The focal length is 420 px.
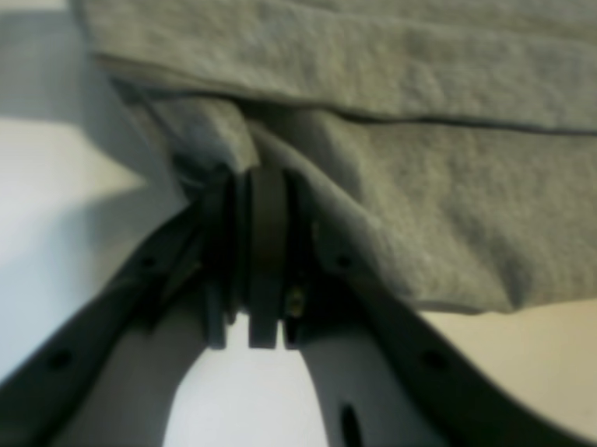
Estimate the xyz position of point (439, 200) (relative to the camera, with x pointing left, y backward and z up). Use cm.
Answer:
(-4.3, -13.8, 0.7)

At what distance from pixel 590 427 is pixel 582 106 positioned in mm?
116

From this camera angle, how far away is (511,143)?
0.490 feet

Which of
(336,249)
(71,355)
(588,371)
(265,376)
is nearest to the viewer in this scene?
(71,355)

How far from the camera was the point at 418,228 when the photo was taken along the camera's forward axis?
0.13 m

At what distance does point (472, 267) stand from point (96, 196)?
4.55 inches

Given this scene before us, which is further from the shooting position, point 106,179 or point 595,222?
point 595,222

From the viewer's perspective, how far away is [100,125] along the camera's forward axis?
0.11 meters

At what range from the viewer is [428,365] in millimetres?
65

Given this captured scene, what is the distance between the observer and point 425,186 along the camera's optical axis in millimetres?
137

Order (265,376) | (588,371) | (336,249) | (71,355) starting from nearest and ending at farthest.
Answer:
(71,355) < (336,249) < (265,376) < (588,371)

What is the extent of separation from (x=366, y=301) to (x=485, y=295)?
0.267 ft

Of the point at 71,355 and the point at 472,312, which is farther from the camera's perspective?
the point at 472,312

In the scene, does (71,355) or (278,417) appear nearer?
(71,355)

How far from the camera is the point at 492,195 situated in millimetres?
143

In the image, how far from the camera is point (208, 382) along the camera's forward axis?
0.12 m

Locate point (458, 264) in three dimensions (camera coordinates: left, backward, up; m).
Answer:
(-0.049, -0.137, -0.013)

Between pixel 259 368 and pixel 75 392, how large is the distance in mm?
73

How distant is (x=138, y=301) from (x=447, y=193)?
10.3 centimetres

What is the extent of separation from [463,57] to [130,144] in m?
0.11

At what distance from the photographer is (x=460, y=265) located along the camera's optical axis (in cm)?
13.8

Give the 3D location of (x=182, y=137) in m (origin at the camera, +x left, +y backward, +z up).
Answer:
(0.031, -0.108, 0.022)

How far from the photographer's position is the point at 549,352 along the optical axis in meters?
0.16
